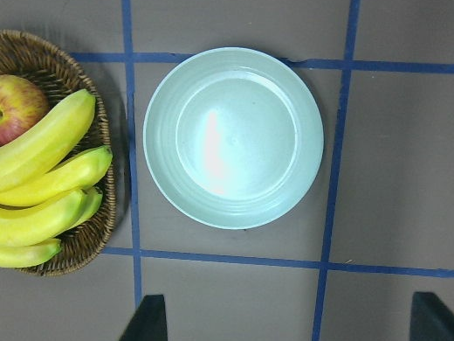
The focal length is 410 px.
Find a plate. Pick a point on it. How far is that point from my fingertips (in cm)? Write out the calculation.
Where the fingertips would meet: pixel (287, 301), depth ≈ 15.9 cm
Plate: pixel (232, 128), depth ≈ 45.7 cm
Ahead = object depth − fingertip depth = 45.7 − 15.9 = 29.8 cm
Right of the fingertips ≈ -4.0 cm
Down from the fingertips ≈ -12.1 cm
Total distance = √(ahead² + right² + down²) = √(29.8² + (-4.0)² + (-12.1)²) = 32.4 cm
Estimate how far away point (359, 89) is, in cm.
44.1
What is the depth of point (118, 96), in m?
0.463
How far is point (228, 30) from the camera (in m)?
0.433
